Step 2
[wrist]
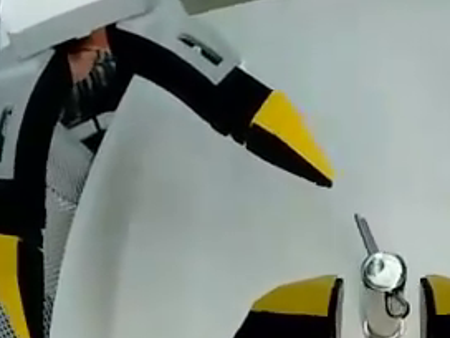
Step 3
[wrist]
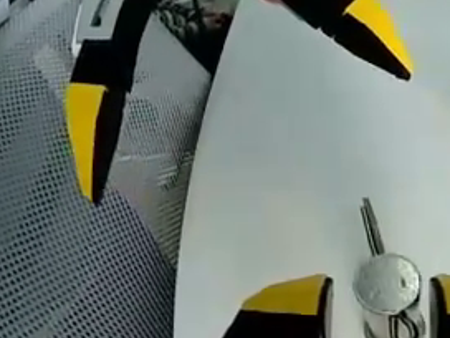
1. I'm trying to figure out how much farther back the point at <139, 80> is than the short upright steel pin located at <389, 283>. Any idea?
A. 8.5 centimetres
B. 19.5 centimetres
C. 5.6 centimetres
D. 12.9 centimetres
B
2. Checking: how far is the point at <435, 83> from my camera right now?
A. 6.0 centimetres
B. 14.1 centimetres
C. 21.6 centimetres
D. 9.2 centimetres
C
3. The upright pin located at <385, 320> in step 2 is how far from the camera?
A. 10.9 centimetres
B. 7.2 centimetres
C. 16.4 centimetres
A
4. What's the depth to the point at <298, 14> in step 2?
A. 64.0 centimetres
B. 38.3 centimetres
B
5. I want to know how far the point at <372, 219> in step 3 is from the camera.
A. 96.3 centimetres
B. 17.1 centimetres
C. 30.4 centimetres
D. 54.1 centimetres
B
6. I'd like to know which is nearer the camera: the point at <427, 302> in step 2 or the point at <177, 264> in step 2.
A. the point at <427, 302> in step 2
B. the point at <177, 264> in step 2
A
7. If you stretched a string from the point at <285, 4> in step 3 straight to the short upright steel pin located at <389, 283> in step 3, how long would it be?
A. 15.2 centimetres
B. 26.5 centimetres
A
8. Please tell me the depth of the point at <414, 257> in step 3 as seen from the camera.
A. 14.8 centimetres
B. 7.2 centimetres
A
